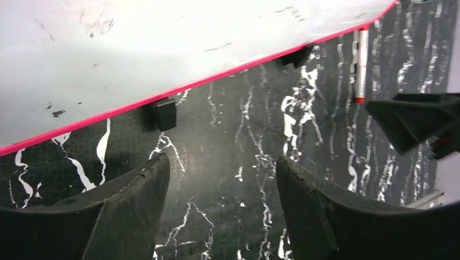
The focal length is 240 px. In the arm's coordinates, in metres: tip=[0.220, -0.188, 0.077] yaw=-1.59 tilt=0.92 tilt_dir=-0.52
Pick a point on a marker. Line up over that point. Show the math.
Marker: at (359, 86)
Where the gripper would land: (181, 145)
Offset right in the picture ~ 0.275 m
Offset up in the picture ~ 0.065 m
Picture right, in the arm's axes = (cos(yaw), sin(yaw)) = (cos(-1.59), sin(-1.59)) = (-0.019, -1.000)
Picture up, in the arm's axes = (-sin(yaw), cos(yaw)) = (1.000, -0.019)
Move = offset right * picture right + offset up * picture up = 0.275 * (-0.019, -1.000) + 0.065 * (1.000, -0.019) = (0.060, -0.276) m
Target = tip + move = (0.220, -0.188) + (0.060, -0.276) = (0.280, -0.464) m
Length of the move = sqrt(0.060**2 + (-0.276)**2) = 0.282 m
Lined up before moving (within 0.02 m)? 0.282 >= 0.02, so no
